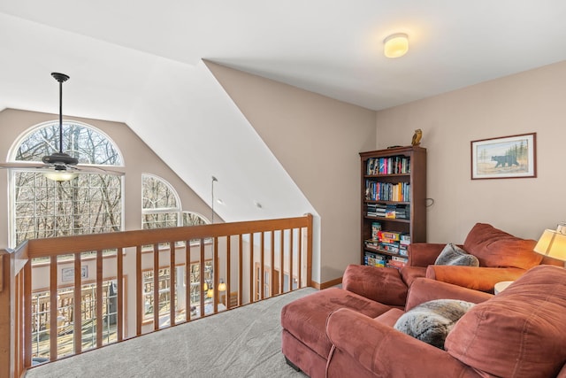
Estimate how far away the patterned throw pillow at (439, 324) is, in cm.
118.6
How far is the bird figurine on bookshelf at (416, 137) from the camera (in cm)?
314.3
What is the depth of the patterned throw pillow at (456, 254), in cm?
231.9
